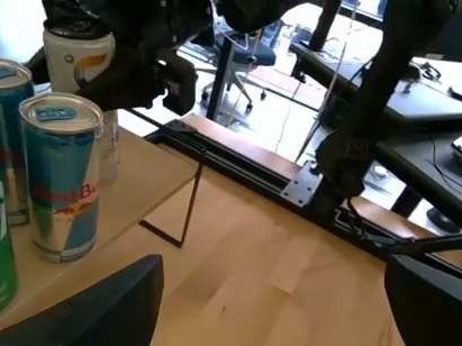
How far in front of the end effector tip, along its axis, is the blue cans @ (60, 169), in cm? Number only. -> 15
